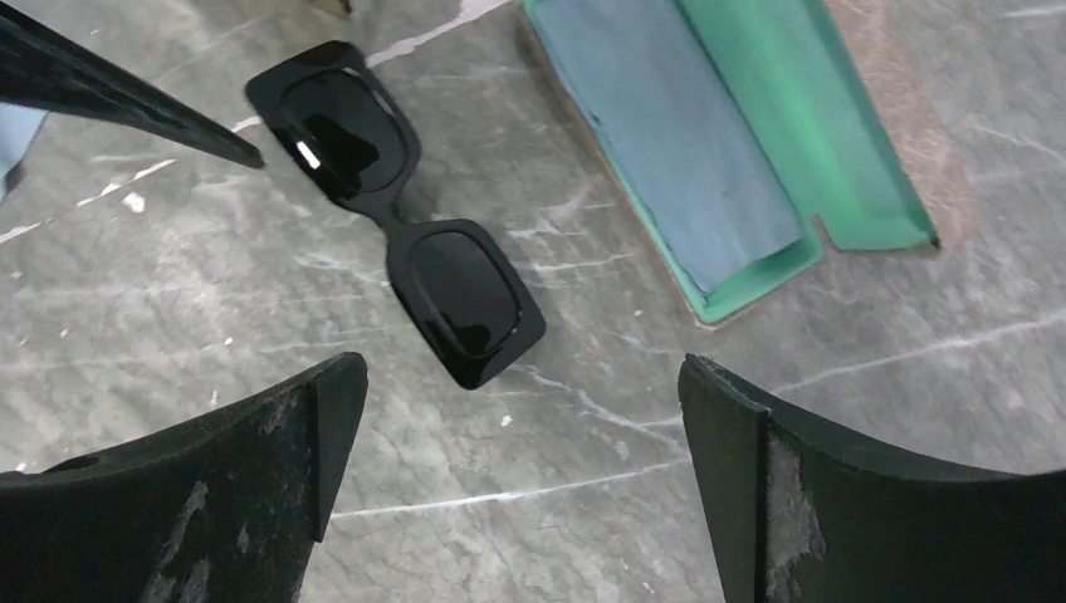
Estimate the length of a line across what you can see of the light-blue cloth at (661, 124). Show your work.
Actual span ≈ 5.7 cm
Endpoints: (610, 155), (724, 87)
Span in the image = sqrt((724 - 610)^2 + (155 - 87)^2) = 133 px
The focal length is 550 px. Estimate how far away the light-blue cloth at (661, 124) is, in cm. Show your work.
Distance from the camera = focal length * actual span / span in the image = 550 * 5.7 / 133 = 23.6 cm
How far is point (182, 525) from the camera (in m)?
0.07
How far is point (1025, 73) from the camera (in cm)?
25.8
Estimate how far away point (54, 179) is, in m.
0.22
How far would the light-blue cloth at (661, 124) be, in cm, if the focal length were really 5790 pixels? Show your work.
Distance from the camera = focal length * actual span / span in the image = 5790 * 5.7 / 133 = 248.1 cm
